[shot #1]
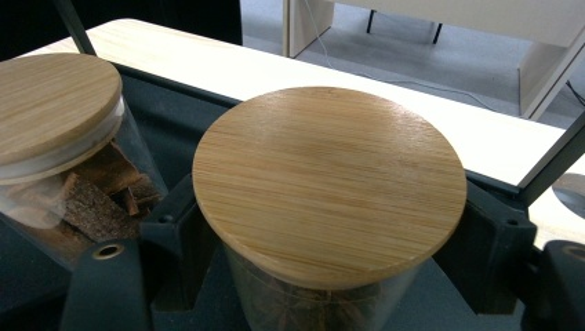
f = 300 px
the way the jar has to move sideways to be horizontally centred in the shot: right.
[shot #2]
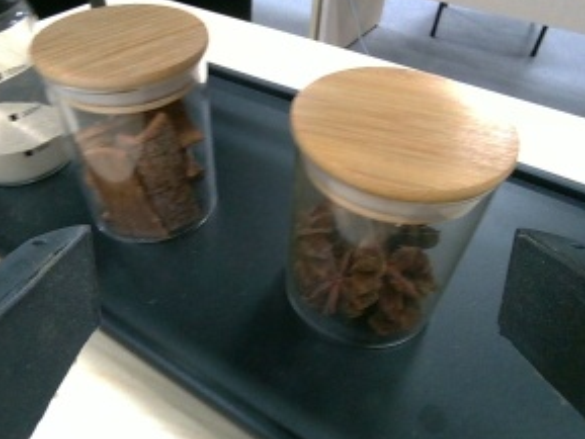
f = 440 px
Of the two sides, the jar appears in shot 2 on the right.
